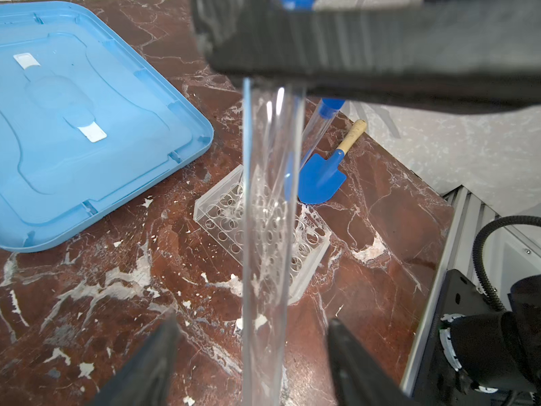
### Let me know the depth of the point at (48, 175). (in cm) Leave out the unit.
21.1

### Please report the distance between the lens and the point at (62, 14). (in cm) Leave out the unit.
32.5

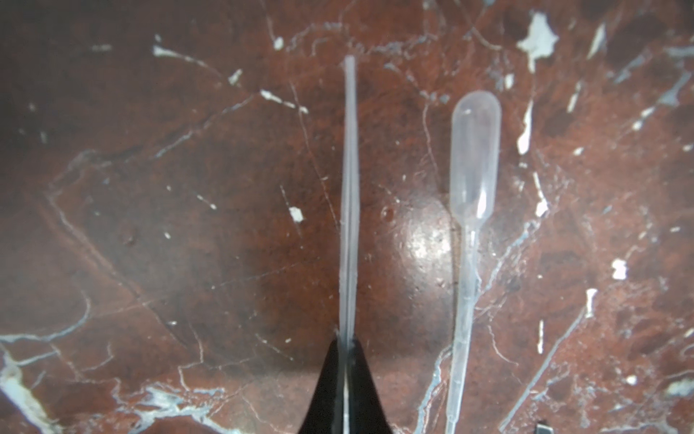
### Let me know the depth of the point at (489, 36). (in cm) Leave out the unit.
6.6

### Please report the distance between the lens and the point at (353, 118). (in cm) Leave out the unit.
7.2

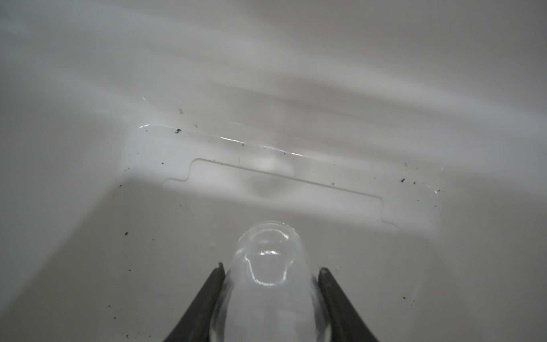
### Let me know the depth of the point at (59, 135). (in cm) Leave out the unit.
15.5

### Please report the distance between the lens and the point at (63, 149). (in cm) Leave out the unit.
15.6

